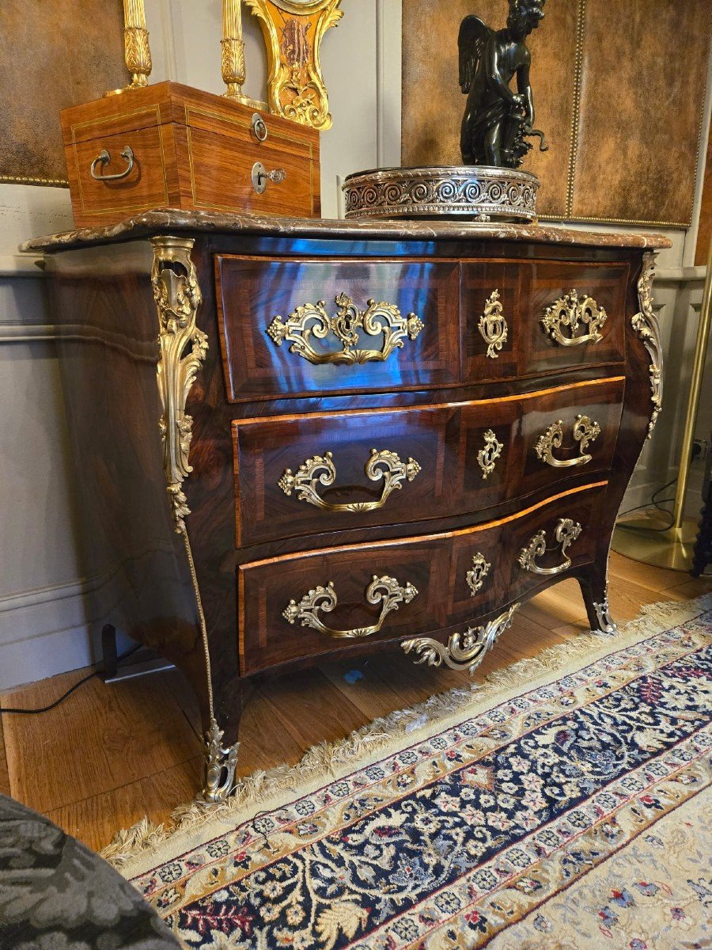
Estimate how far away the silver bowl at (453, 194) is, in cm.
115.6
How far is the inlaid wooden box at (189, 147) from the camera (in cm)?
96.6
